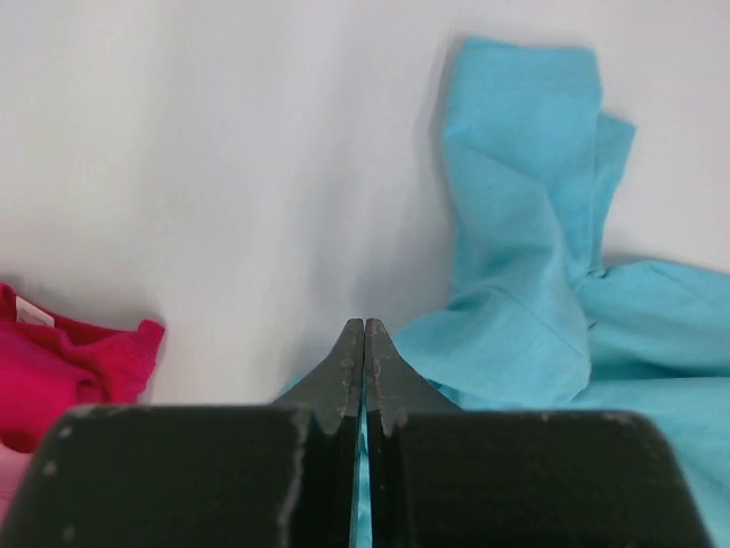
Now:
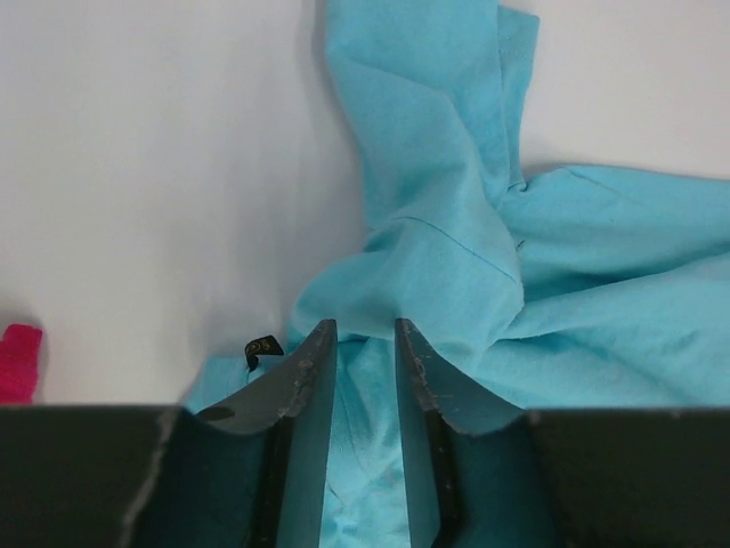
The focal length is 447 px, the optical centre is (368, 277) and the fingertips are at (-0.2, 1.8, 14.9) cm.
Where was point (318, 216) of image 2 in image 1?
[412, 272]
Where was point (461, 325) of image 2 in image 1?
[529, 390]
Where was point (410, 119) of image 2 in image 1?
[507, 201]
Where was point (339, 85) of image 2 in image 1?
[448, 166]
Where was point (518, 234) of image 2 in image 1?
[591, 316]
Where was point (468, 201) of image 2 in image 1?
[550, 280]
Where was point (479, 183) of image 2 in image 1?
[562, 265]
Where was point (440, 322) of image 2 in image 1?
[511, 384]
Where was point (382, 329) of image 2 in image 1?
[459, 381]
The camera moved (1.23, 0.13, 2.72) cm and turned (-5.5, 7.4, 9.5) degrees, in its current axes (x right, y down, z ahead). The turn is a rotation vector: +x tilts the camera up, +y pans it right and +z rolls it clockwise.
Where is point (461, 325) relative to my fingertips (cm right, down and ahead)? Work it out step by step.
Same point in image 1: (529, 390)
Lens distortion: small
With the camera's turn undone = (529, 390) rotated by (5.5, -7.4, -9.5) degrees = (476, 320)
Shift in x = 476 - 461 = 15 px
Pixels from centre = 476 - 368 = 108 px
Depth = (focal length * move right - pixels from centre * move ahead) / shift = (447 * 1.23 - 108 * 2.72) / 15 = (549.81 - 293.76) / 15 = 256.05 / 15 = 17.1 cm
Right of the camera = (x - centre x) * depth / focal length = (461 - 368) * 17.1 / 447 = 3.6 cm
Down from the camera = (y - centre y) * depth / focal length = (325 - 277) * 17.1 / 447 = 1.8 cm
From the fingertips = (right, down, depth) - fingertips = (3.6, 1.8, 17.1) - (-0.2, 1.8, 14.9) = (3.8, 0.0, 2.2) cm
Between the fingers? maybe
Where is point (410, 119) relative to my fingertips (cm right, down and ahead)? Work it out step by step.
Same point in image 1: (507, 201)
Lens distortion: small
With the camera's turn undone = (507, 201) rotated by (5.5, -7.4, -9.5) degrees = (431, 142)
Shift in y = 142 - 119 = 23 px
Pixels from centre = 142 - 277 = -135 px
Depth = (focal length * move down - pixels from centre * move ahead) / shift = (447 * 0.13 - (-135) * 2.72) / 23 = (58.11 - (-367.2)) / 23 = 425.31 / 23 = 18.5 cm
Right of the camera = (x - centre x) * depth / focal length = (410 - 368) * 18.5 / 447 = 1.7 cm
Down from the camera = (y - centre y) * depth / focal length = (119 - 277) * 18.5 / 447 = -6.5 cm
From the fingertips = (right, down, depth) - fingertips = (1.7, -6.5, 18.5) - (-0.2, 1.8, 14.9) = (1.9, -8.3, 3.6) cm
Between the fingers? no
